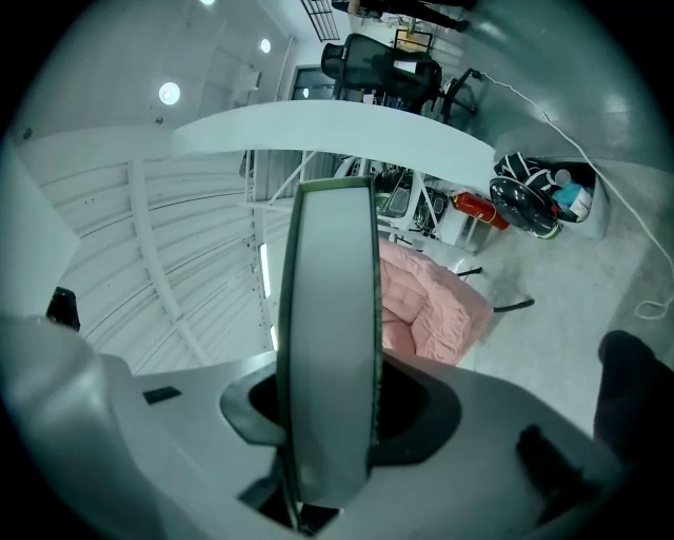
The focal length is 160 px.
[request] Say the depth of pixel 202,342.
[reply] 1.955 m
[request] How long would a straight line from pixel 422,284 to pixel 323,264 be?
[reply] 0.768 m
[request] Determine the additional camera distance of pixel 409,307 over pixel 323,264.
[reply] 0.955 m
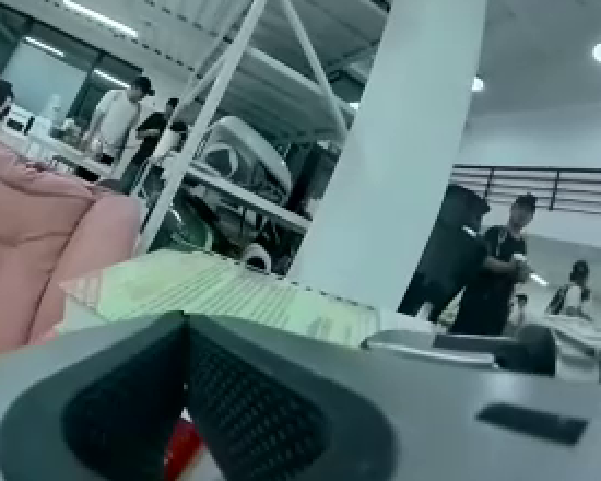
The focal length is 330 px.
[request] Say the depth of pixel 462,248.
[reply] 1.574 m
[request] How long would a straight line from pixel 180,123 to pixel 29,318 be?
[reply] 2.351 m
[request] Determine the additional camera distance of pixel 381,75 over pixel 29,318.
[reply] 0.461 m
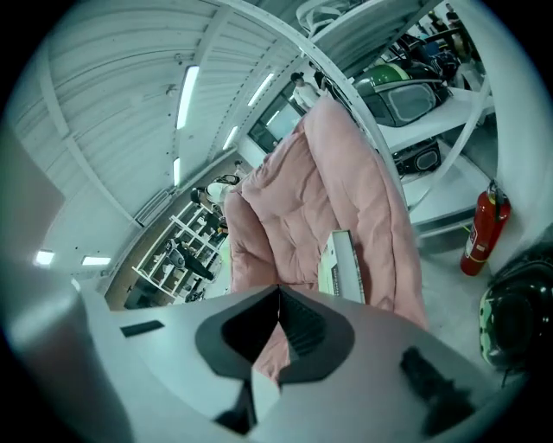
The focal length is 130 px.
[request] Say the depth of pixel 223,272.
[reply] 2.962 m
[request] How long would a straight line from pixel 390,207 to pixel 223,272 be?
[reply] 3.442 m
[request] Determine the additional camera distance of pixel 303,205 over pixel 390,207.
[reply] 0.286 m
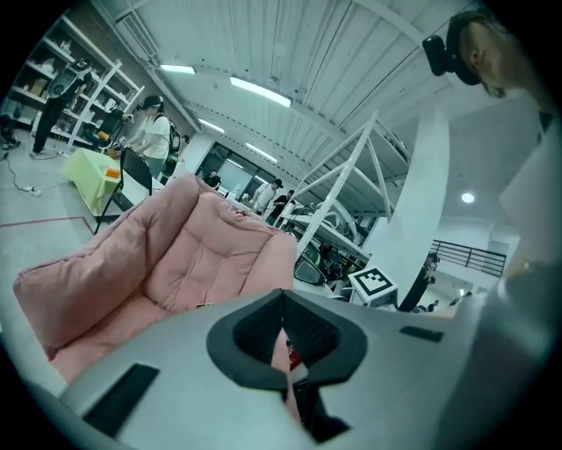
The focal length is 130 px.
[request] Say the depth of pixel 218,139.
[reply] 4.682 m
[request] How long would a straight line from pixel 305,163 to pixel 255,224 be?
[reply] 4.132 m
